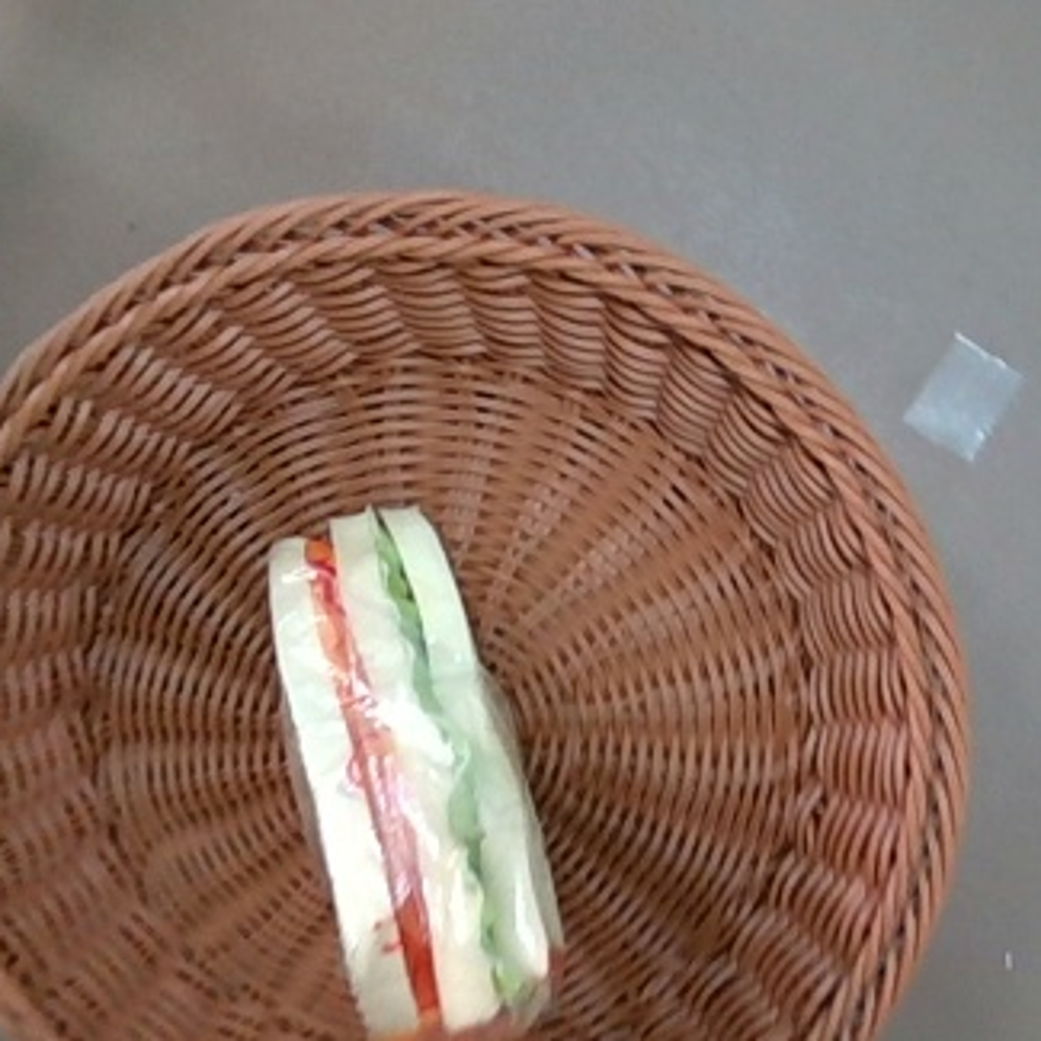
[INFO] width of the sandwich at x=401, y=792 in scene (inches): 2
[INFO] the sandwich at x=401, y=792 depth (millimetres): 296
